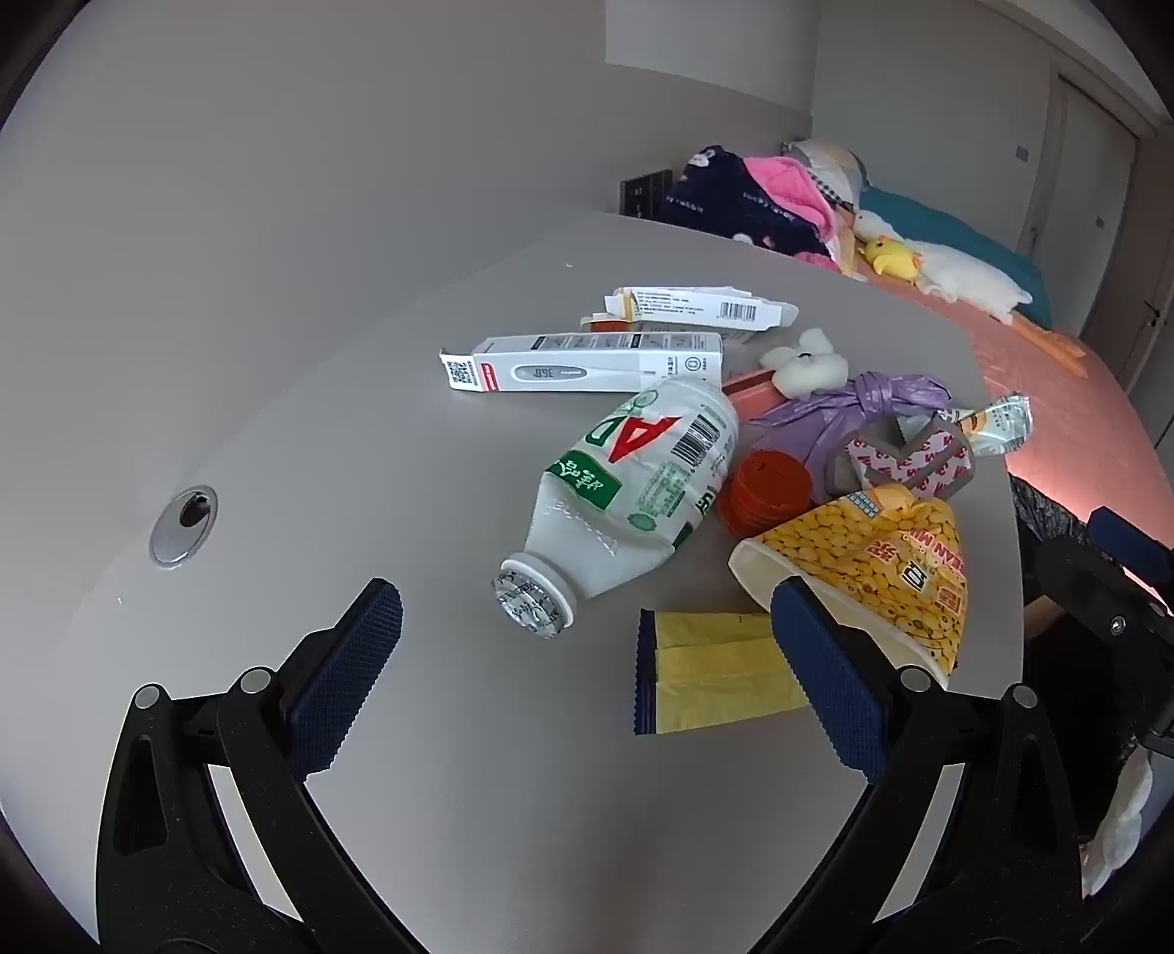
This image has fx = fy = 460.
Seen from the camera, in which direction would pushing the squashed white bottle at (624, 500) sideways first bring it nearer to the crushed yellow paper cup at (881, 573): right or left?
Right
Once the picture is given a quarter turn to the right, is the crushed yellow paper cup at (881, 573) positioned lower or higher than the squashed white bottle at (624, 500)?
Lower
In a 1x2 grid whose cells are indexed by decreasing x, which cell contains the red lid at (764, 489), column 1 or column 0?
Column 0
